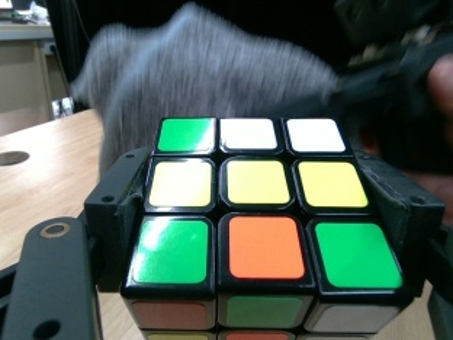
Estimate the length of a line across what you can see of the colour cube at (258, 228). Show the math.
True size ≈ 6.1 cm
Edges: (135, 228), (385, 228)
Size in pixels = 385 - 135 = 250 px
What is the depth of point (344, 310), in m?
0.07
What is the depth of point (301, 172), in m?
0.09
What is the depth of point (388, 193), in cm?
7.6
